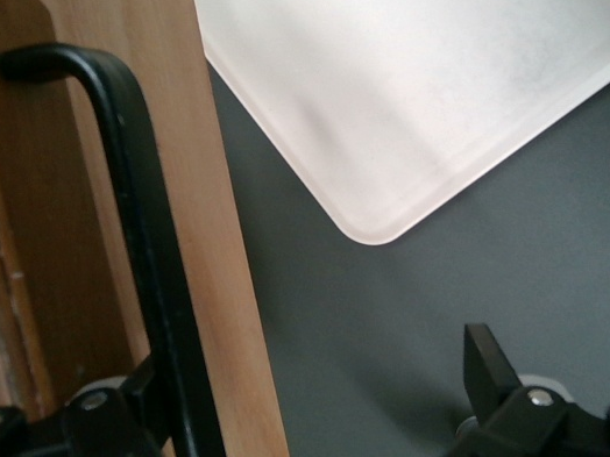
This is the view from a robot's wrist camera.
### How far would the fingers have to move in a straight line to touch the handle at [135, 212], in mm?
79

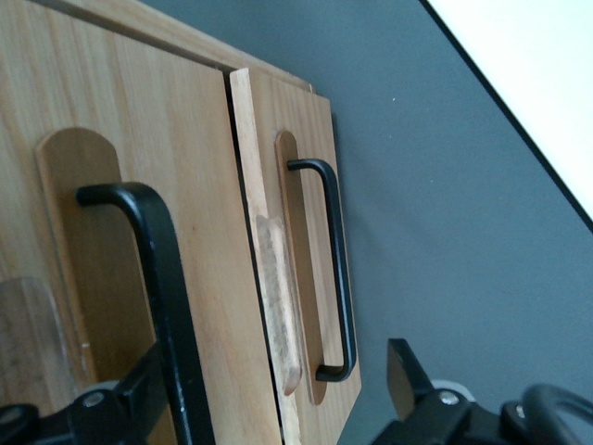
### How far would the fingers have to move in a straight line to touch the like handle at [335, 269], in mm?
110

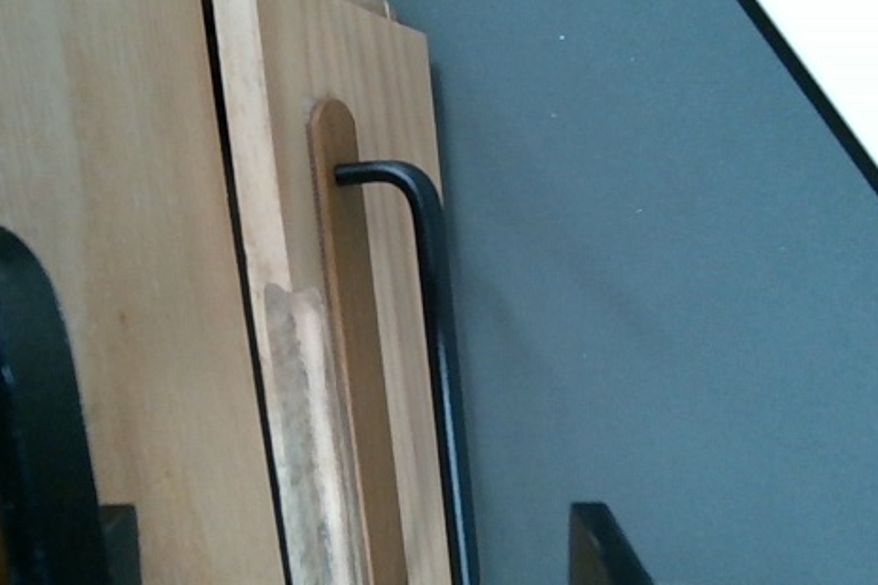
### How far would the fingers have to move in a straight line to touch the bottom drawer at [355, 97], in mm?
155

